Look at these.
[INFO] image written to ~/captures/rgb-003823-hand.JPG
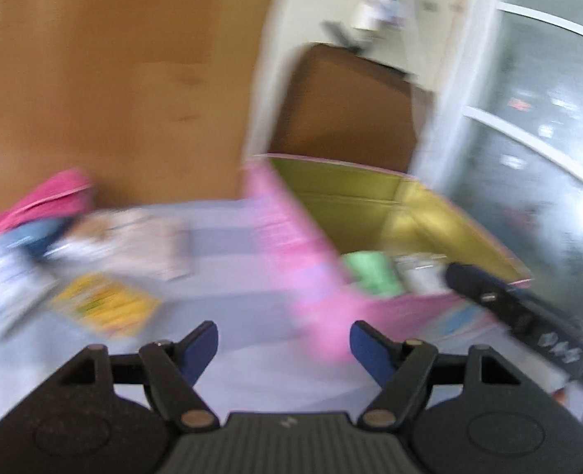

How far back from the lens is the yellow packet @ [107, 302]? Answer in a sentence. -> Relative to the camera, the yellow packet @ [107, 302] sits at a depth of 8.2 inches.
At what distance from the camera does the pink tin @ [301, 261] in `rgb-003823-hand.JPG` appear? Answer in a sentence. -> The pink tin @ [301, 261] in `rgb-003823-hand.JPG` lies at roughly 10.4 inches from the camera.
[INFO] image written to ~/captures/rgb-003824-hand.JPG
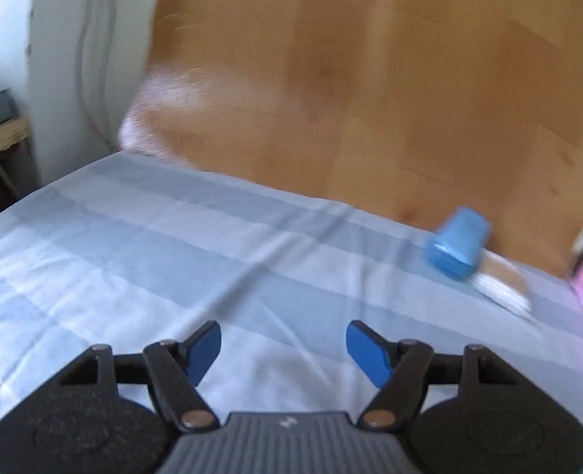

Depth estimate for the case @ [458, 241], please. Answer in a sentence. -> The z-distance from the camera to the case @ [458, 241] is 11.0 inches.
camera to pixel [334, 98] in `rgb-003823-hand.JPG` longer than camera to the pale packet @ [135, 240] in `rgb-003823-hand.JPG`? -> yes
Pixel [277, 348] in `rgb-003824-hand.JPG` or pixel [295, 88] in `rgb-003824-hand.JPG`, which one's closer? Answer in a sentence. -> From the camera's viewpoint, the closer of pixel [295, 88] in `rgb-003824-hand.JPG` and pixel [277, 348] in `rgb-003824-hand.JPG` is pixel [277, 348] in `rgb-003824-hand.JPG`.
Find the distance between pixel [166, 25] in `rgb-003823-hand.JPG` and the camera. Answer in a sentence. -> The range from the camera to pixel [166, 25] in `rgb-003823-hand.JPG` is 11.7 inches.
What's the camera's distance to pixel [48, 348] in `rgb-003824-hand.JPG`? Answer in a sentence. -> From the look of it, pixel [48, 348] in `rgb-003824-hand.JPG` is 5.5 inches from the camera.
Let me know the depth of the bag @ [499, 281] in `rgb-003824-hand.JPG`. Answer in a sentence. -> The bag @ [499, 281] in `rgb-003824-hand.JPG` has a depth from the camera of 10.1 inches.
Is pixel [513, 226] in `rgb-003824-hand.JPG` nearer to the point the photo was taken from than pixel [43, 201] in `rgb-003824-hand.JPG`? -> no
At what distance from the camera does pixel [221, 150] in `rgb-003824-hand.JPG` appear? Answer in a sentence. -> Pixel [221, 150] in `rgb-003824-hand.JPG` sits 15.5 inches from the camera.
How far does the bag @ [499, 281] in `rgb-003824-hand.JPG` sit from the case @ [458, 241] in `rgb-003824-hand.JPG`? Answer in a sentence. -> The distance of the case @ [458, 241] in `rgb-003824-hand.JPG` from the bag @ [499, 281] in `rgb-003824-hand.JPG` is about 2.4 inches.
